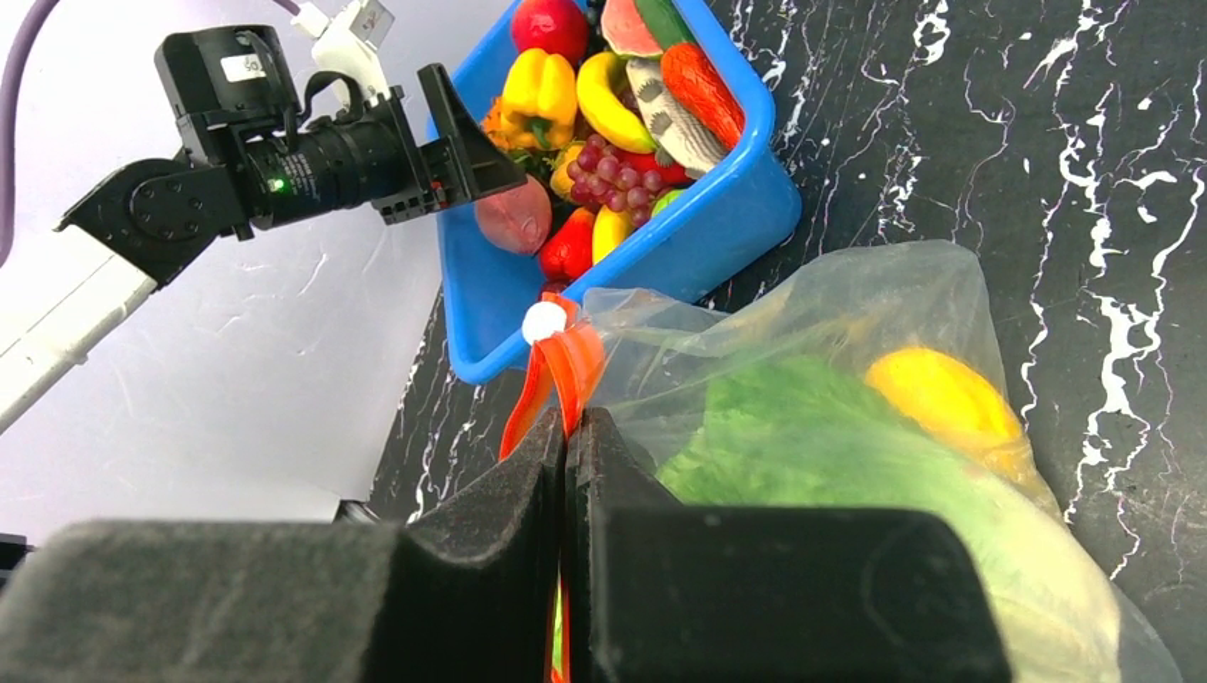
Q: Give your best guess for how wide the yellow pepper located at (538, 88) is. Give it in mm.
A: 68 mm
